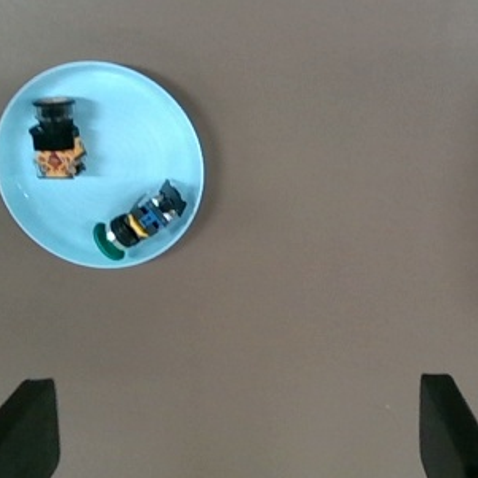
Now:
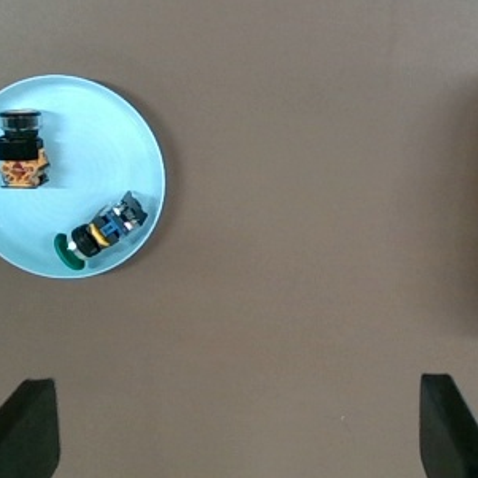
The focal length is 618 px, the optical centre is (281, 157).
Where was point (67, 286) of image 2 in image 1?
[107, 275]
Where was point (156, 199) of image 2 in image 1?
[195, 187]
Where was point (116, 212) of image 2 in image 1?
[155, 202]
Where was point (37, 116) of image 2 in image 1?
[71, 105]
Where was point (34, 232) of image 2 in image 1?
[73, 221]
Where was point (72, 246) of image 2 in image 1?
[111, 237]
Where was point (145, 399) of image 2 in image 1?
[188, 385]
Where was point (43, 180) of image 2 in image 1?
[80, 169]
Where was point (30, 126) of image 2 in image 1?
[65, 115]
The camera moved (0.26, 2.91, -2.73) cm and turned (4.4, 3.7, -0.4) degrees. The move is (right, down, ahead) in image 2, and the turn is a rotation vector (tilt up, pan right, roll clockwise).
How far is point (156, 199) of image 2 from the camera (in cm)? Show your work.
Match in image 1: (195, 187)
Lens distortion: small
With the camera's turn undone = (195, 187) rotated by (-4.4, -3.7, 0.4) degrees = (153, 235)
Shift in y = 235 − 199 = 36 px
Pixels from centre = 235 − 157 = 78 px
Depth = (focal length × move down − pixels from centre × move ahead) / shift = (618 × 2.91 − 78 × (-2.73)) / 36 = (1798.38 − (-212.94)) / 36 = 2011.32 / 36 = 55.9 cm
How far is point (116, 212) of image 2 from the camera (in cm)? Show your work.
Match in image 1: (155, 202)
Lens distortion: small
With the camera's turn undone = (155, 202) rotated by (-4.4, -3.7, 0.4) degrees = (111, 250)
Shift in y = 250 − 212 = 38 px
Pixels from centre = 250 − 157 = 93 px
Depth = (focal length × move down − pixels from centre × move ahead) / shift = (618 × 2.91 − 93 × (-2.73)) / 38 = (1798.38 − (-253.89)) / 38 = 2052.27 / 38 = 54.0 cm
